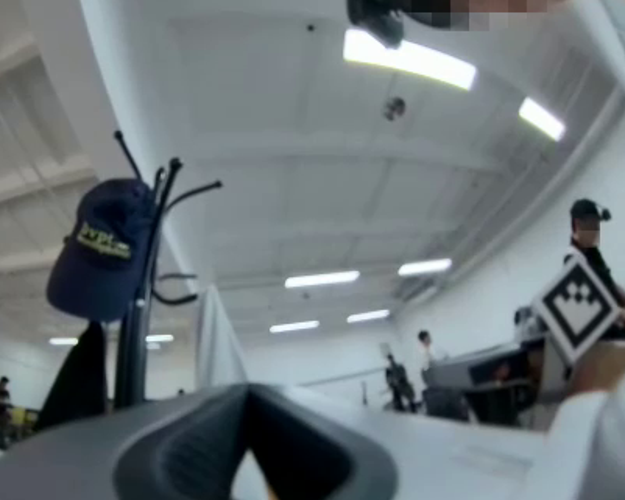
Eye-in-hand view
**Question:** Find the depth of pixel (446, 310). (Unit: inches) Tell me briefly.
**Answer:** Pixel (446, 310) is at a depth of 240.6 inches.

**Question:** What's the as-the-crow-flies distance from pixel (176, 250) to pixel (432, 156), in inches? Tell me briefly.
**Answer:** The estimated distance from pixel (432, 156) to pixel (176, 250) is 145.3 inches.

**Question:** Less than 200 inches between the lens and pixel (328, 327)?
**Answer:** no

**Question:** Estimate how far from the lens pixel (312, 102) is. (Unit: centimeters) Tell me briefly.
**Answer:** Seen from the camera, pixel (312, 102) lies at a depth of 236.5 centimeters.

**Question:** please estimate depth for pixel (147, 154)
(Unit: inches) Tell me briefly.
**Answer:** Pixel (147, 154) appears at a camera distance of 40.6 inches.

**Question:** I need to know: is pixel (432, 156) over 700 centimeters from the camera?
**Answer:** no

